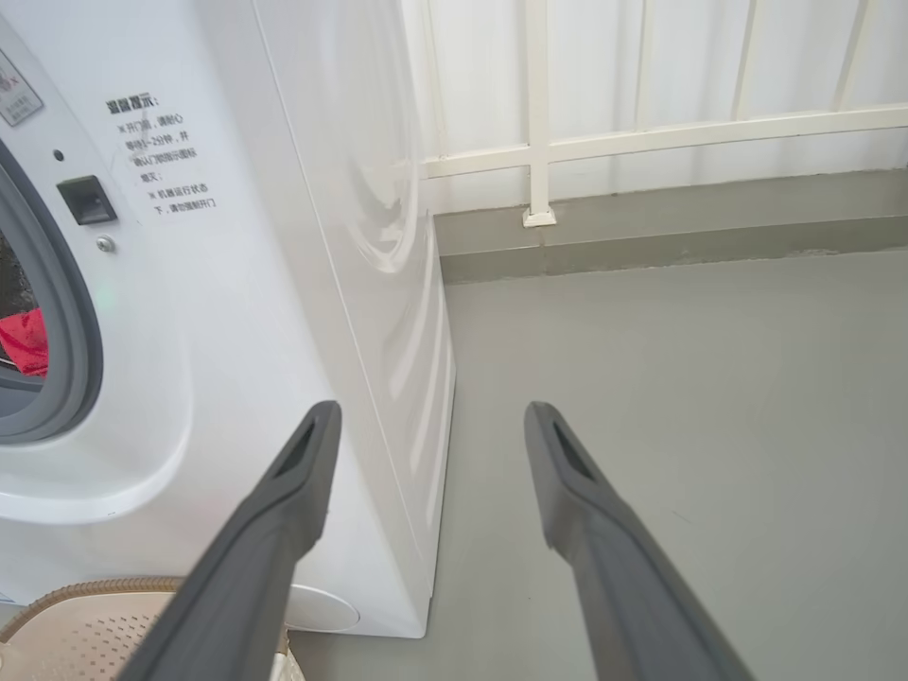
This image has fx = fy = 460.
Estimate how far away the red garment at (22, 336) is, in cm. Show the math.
Physical size ≈ 4.8 cm
Endpoints: (16, 314), (33, 375)
Size in the image = √((33 − 16)² + (375 − 314)²) = 63 px
Depth = focal length × physical size / size in the image = 460 × 4.8 / 63 = 35.0 cm
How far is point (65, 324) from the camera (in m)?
0.263
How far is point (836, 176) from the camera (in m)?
0.916
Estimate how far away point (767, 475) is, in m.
0.512
